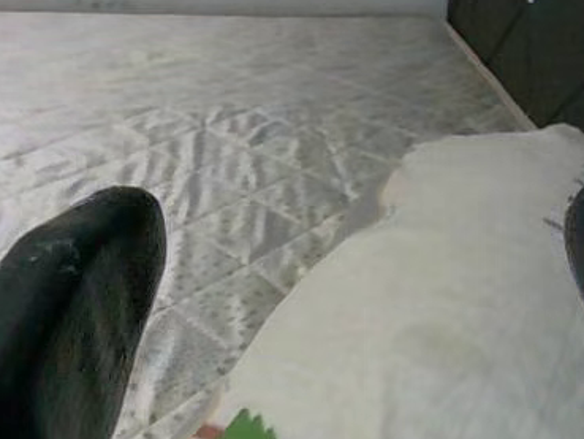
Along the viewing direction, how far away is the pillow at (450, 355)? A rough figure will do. 353 mm.
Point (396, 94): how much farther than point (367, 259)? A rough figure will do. 585 mm.
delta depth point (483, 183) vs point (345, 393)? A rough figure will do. 154 mm.
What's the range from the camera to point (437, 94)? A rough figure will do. 1033 mm.
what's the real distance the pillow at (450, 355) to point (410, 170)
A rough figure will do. 276 mm.
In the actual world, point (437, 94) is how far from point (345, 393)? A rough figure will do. 774 mm.
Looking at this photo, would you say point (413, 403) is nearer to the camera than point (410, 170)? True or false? True.
